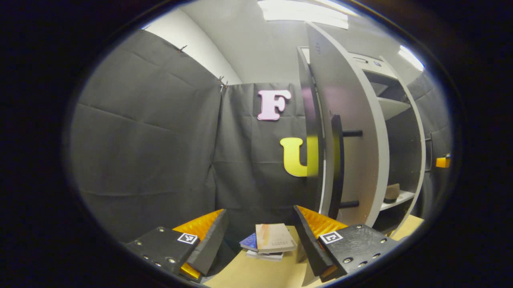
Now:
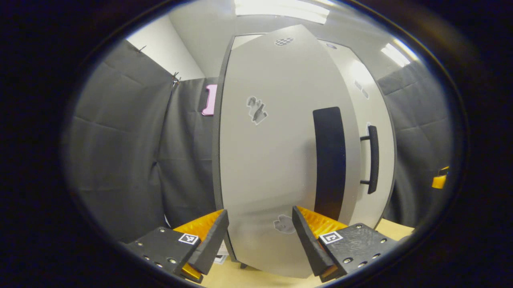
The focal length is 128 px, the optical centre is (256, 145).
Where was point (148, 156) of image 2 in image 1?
[203, 158]
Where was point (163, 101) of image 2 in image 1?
[215, 104]
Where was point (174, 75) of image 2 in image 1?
[220, 79]
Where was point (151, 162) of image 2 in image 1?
[206, 164]
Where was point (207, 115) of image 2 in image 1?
[263, 119]
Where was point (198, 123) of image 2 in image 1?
[254, 127]
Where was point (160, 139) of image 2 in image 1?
[214, 142]
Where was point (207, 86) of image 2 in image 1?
[259, 92]
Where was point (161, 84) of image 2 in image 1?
[210, 87]
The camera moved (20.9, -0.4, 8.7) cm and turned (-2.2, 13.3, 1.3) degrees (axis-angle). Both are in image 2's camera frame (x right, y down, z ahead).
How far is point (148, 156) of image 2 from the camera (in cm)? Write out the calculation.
Same point in image 1: (203, 158)
Lens distortion: too large to triangulate
Depth by eye ~ 69.1 cm
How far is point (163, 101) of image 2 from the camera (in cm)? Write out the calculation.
Same point in image 1: (215, 104)
Lens distortion: too large to triangulate
Depth by eye ~ 86.7 cm
